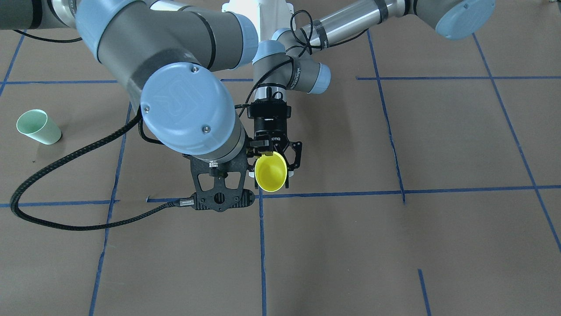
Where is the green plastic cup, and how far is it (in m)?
(37, 123), 0.842 m
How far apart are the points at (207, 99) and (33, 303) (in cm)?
78.5
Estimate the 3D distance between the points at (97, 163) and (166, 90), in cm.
73.5
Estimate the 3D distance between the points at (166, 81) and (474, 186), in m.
0.914
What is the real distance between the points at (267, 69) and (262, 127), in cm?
12.7
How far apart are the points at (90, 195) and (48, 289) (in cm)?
23.6
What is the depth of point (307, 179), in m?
0.861
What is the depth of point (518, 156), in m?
0.924
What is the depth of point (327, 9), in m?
1.138
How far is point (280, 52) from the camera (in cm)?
67.9
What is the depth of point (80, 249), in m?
0.755
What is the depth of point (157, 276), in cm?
74.2
